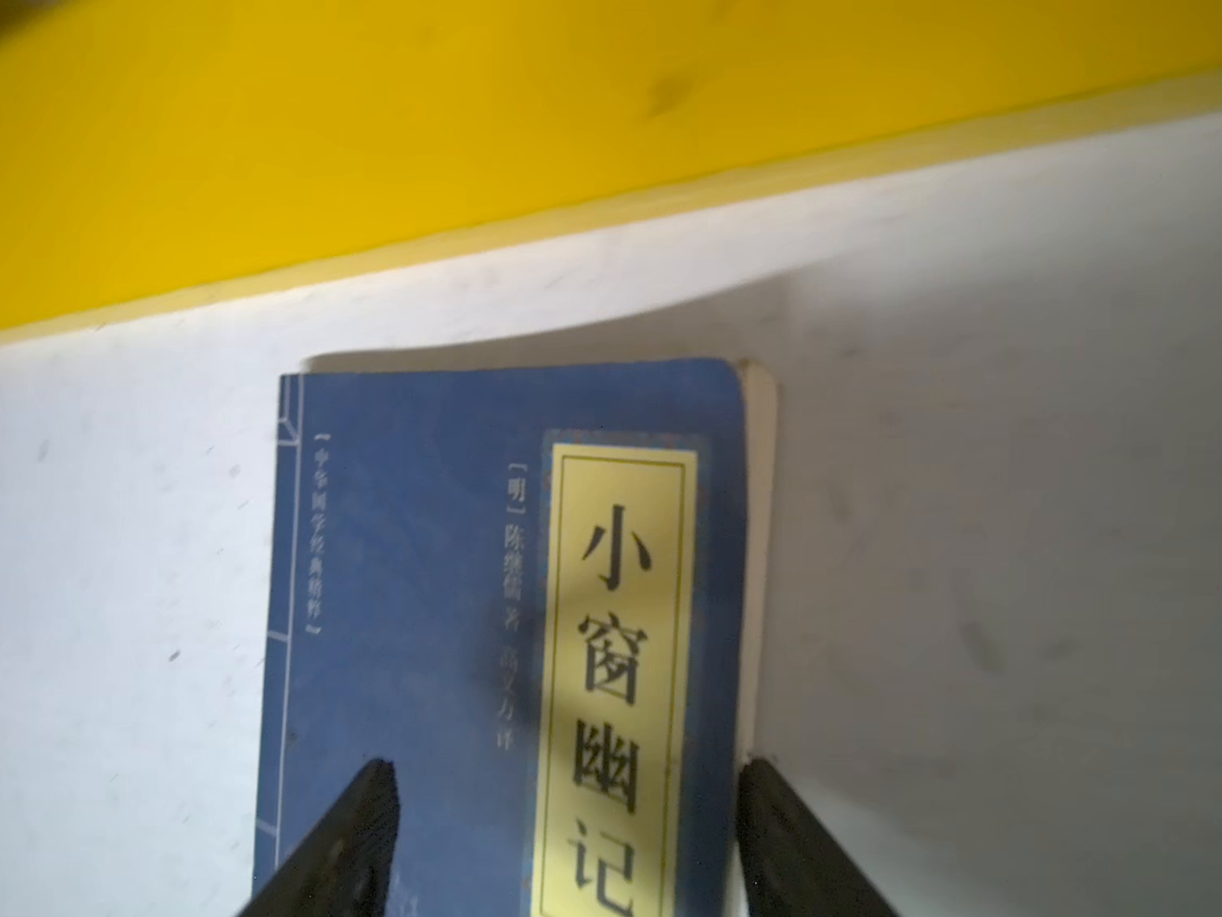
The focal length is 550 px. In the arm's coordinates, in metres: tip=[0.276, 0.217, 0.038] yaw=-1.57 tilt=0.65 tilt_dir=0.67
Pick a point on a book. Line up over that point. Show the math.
Book: at (524, 521)
Where the gripper would land: (577, 767)
Gap right in the image ≈ -0.011 m
Gap up in the image ≈ 0.042 m
Image right, in the arm's axes = (cos(yaw), sin(yaw)) = (cos(-1.57), sin(-1.57)) = (0.001, -1.000)
Image up, in the arm's axes = (-sin(yaw), cos(yaw)) = (1.000, 0.001)
Move = gap right × image right + gap up × image up = -0.011 × (0.001, -1.000) + 0.042 × (1.000, 0.001) = (0.042, 0.011) m
Goal = tip + move = (0.276, 0.217) + (0.042, 0.011) = (0.318, 0.228) m
Length of the move = √(0.042² + 0.011²) = 0.043 m
Already lined up (within 0.02 m)? 0.043 ≥ 0.02, so no
